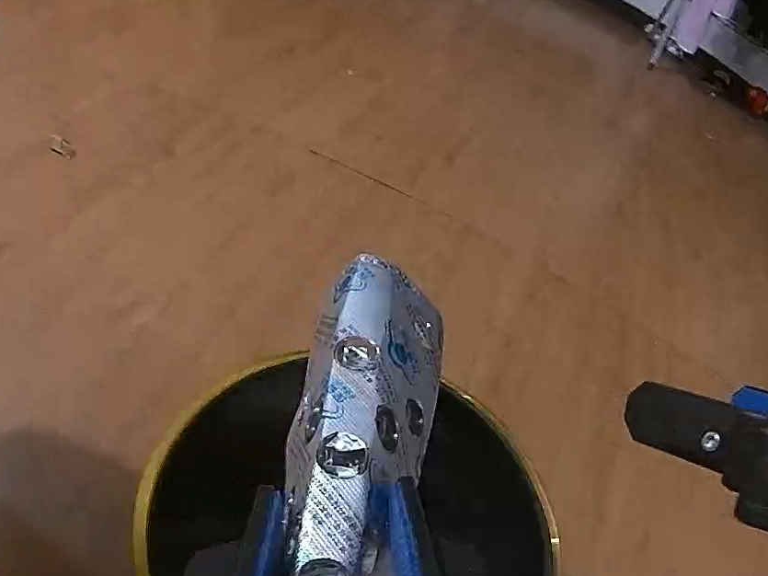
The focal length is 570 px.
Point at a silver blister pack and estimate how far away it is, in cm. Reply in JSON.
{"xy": [361, 429], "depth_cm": 12.3}
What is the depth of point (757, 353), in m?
0.890
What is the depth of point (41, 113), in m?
0.834
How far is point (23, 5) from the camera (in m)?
1.096
